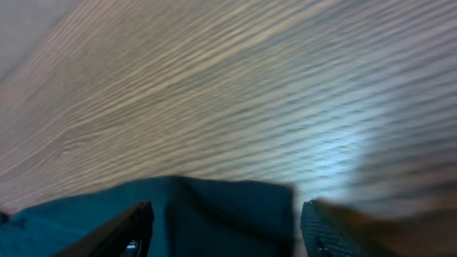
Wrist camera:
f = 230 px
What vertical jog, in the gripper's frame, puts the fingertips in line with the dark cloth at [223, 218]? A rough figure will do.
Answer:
Move 2 cm down.
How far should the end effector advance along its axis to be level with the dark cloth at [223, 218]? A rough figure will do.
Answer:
The dark cloth at [223, 218]: 2 cm.
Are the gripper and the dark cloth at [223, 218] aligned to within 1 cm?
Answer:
no
